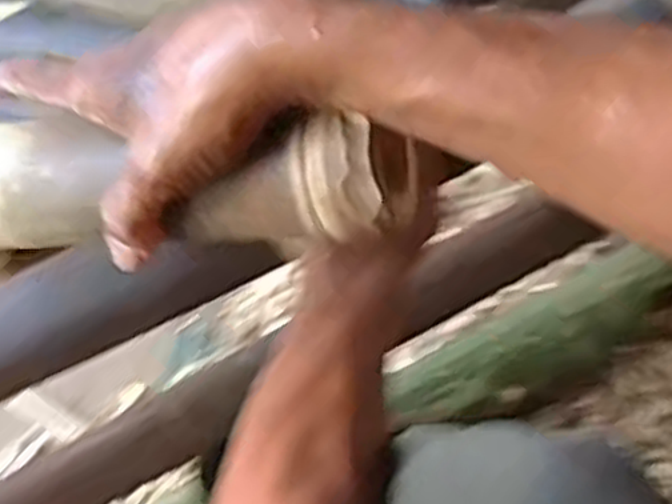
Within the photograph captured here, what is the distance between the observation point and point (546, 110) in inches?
11.81

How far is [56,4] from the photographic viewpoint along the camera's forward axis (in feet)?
3.070

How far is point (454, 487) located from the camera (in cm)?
29.0

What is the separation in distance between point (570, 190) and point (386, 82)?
0.235 ft

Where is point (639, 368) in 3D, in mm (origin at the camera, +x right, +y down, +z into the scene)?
(253, 99, 789)

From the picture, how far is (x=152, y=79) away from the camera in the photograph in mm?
347

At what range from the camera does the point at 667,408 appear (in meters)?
0.772

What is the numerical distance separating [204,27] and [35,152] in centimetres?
12.6

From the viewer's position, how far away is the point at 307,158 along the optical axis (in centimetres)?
35.8

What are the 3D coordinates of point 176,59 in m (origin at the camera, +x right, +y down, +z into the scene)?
(-0.059, -0.070, 0.341)

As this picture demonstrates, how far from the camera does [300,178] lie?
14.26 inches

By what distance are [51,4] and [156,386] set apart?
40.9cm

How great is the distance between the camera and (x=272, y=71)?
32.8cm

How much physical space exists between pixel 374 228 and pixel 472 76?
0.084 metres

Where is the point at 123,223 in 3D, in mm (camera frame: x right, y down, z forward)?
(-88, -12, 380)

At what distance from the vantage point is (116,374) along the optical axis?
2.656ft
